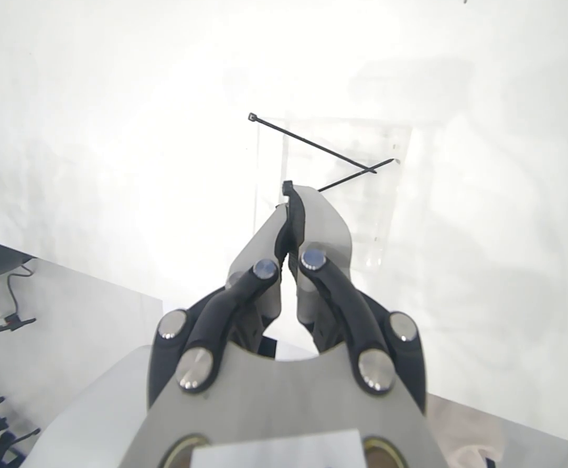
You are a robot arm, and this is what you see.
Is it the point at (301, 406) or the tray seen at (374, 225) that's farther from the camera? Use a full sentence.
In this photo, of the point at (301, 406) and the tray seen at (374, 225), the more distant one is the tray seen at (374, 225).

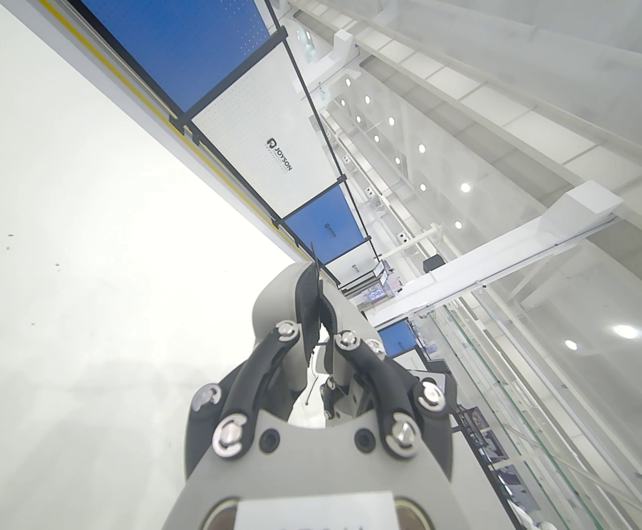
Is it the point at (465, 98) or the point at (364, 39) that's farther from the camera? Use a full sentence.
In this photo, of the point at (465, 98) and the point at (364, 39), the more distant one is the point at (364, 39).

